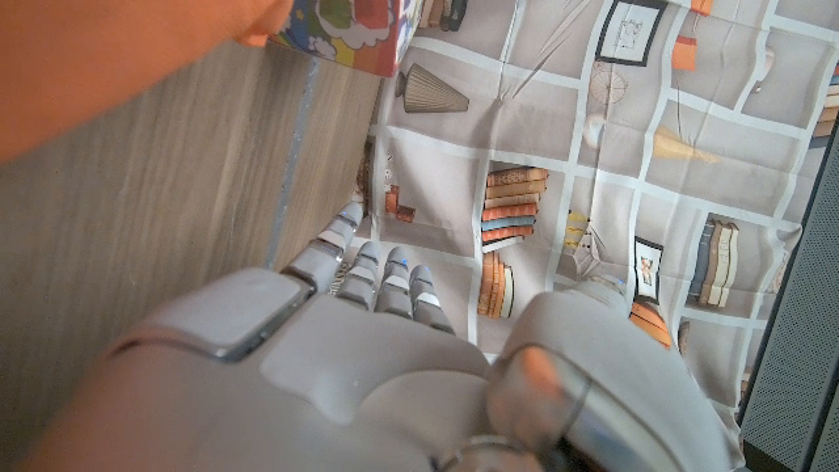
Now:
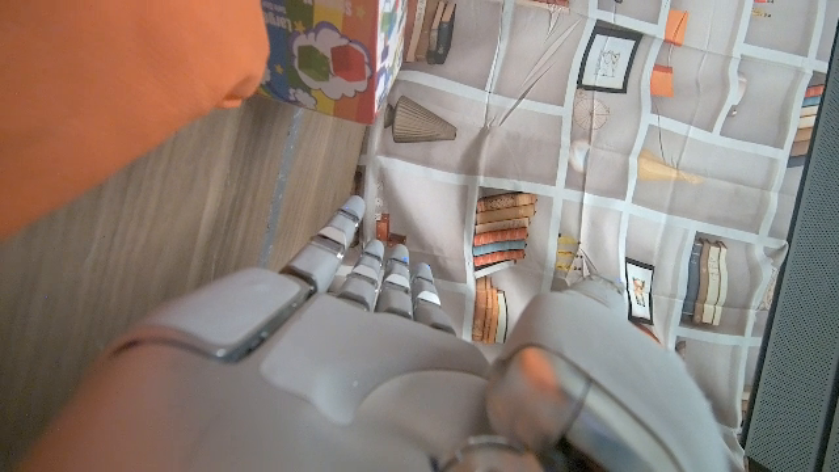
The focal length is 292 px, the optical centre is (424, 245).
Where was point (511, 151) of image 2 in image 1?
[524, 124]
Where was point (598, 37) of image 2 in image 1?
[620, 5]
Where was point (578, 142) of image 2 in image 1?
[594, 116]
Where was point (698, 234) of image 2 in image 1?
[710, 215]
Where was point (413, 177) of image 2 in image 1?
[423, 149]
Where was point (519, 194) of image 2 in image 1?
[531, 169]
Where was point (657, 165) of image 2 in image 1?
[673, 143]
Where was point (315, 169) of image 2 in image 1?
[328, 133]
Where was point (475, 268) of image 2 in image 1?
[483, 242]
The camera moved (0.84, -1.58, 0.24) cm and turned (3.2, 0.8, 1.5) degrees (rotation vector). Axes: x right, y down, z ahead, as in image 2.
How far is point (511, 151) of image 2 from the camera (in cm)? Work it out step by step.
Match in image 1: (524, 124)
Lens distortion: small, but non-square pixels can throw off triangulation
Depth by eye ≈ 54.5 cm
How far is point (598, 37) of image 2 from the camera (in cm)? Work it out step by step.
Match in image 1: (620, 5)
Lens distortion: small, but non-square pixels can throw off triangulation
Depth by eye ≈ 54.9 cm
